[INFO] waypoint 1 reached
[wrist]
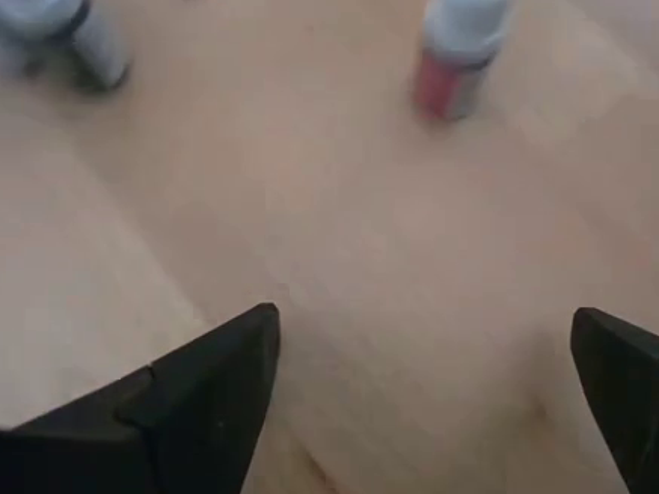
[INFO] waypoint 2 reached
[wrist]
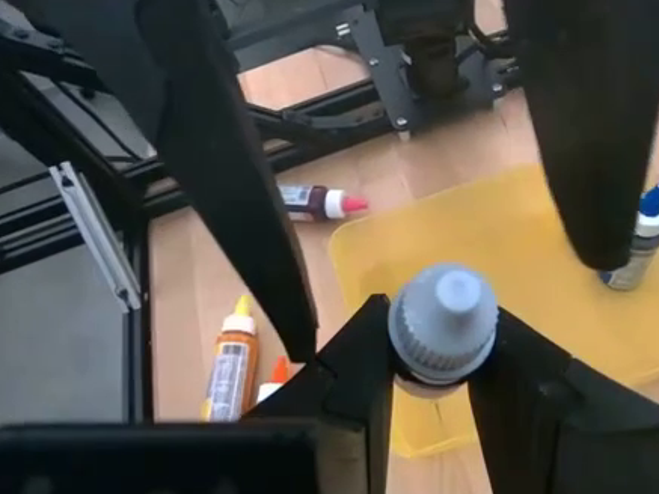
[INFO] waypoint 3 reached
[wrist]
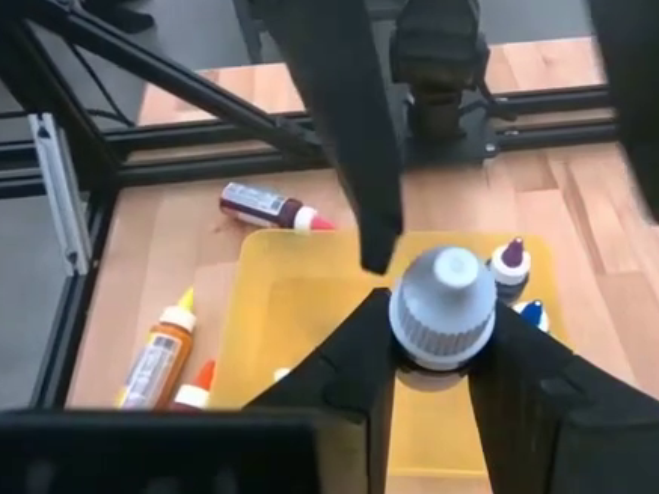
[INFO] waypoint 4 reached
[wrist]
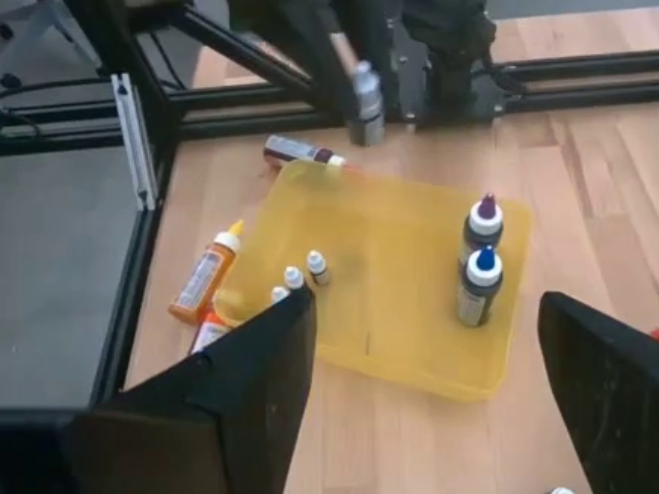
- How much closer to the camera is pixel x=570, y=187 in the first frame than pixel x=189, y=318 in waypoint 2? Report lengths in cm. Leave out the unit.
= 36.6
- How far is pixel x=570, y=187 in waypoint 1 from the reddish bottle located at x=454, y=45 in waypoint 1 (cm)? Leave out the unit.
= 5.0
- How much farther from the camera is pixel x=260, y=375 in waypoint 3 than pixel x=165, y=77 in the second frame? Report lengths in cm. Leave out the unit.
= 35.5
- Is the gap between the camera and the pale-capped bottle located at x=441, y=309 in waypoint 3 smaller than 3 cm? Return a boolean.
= False
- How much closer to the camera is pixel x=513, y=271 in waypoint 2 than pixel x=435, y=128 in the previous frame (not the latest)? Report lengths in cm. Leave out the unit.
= 9.3
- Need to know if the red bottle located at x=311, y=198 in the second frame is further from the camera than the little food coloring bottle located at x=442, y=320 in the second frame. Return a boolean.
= True
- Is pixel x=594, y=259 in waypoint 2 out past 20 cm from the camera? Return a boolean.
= False
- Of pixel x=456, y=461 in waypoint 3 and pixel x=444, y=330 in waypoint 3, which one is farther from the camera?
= pixel x=456, y=461 in waypoint 3
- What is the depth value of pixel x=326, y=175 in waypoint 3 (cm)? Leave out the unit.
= 53.6
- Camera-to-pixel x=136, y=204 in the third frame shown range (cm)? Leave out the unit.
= 54.9
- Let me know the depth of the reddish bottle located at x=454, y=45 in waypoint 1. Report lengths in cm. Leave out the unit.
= 10.0
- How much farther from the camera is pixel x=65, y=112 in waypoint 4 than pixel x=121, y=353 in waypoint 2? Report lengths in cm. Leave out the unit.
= 19.4
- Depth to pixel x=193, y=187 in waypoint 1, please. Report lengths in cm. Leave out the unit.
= 12.5
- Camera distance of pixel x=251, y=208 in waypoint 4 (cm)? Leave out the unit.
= 57.7
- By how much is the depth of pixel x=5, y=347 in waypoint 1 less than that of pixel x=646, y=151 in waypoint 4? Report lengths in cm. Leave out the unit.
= 41.8
